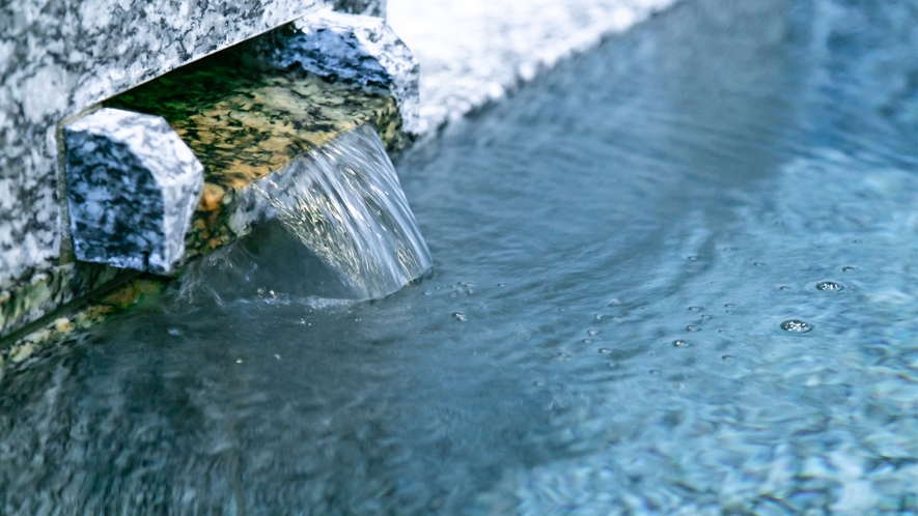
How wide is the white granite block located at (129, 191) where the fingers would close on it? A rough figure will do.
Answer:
Roughly 106 mm.
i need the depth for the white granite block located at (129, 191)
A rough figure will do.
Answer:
Roughly 1070 mm.
